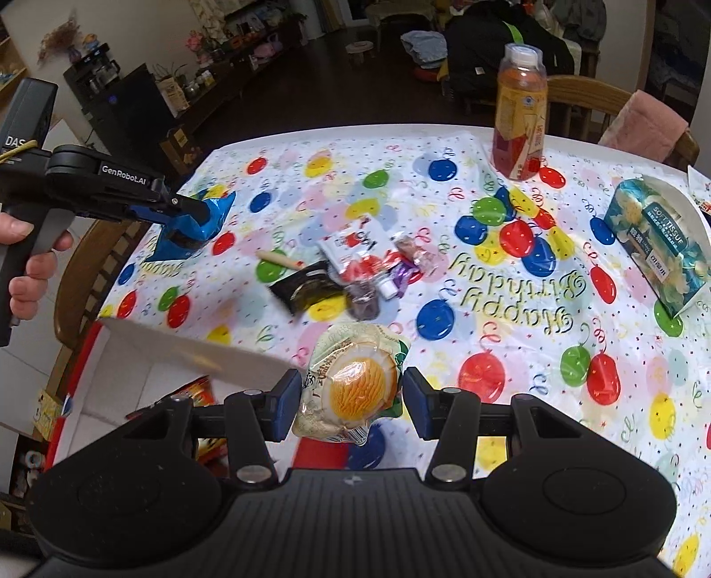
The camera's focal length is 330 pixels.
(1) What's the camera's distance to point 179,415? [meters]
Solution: 0.074
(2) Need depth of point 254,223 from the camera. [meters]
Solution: 0.463
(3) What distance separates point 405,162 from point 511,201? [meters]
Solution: 0.173
